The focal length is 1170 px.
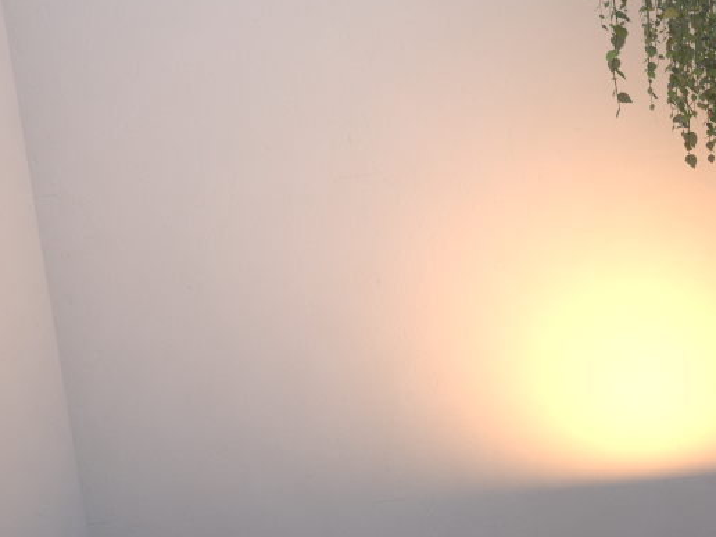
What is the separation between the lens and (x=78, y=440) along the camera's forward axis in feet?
11.7

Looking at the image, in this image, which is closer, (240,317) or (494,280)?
(494,280)

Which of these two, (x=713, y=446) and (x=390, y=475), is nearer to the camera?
(x=713, y=446)

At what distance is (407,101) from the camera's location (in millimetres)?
3209

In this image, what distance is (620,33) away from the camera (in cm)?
265

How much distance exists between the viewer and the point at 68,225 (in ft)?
11.5

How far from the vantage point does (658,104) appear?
3.01 m

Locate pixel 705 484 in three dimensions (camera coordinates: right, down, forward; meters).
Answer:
(0.90, 0.58, 3.06)

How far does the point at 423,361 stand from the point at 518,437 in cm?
32

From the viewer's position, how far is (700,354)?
304 centimetres

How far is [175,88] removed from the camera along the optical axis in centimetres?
339

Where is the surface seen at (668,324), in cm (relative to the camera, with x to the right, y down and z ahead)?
(78, 14, 305)

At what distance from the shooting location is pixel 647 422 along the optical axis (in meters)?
3.10

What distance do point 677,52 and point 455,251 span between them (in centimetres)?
86

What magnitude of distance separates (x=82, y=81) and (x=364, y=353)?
97cm

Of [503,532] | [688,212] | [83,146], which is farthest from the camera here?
[83,146]

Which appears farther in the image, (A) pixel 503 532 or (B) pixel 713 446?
(A) pixel 503 532

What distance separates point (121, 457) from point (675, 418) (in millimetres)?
1477

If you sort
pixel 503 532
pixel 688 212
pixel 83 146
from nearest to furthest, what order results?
pixel 688 212 → pixel 503 532 → pixel 83 146

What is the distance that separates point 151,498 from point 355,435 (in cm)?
57

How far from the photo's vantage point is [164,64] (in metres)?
3.39

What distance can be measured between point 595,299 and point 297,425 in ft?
2.84

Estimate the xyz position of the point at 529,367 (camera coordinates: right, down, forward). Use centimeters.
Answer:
(43, 26, 318)
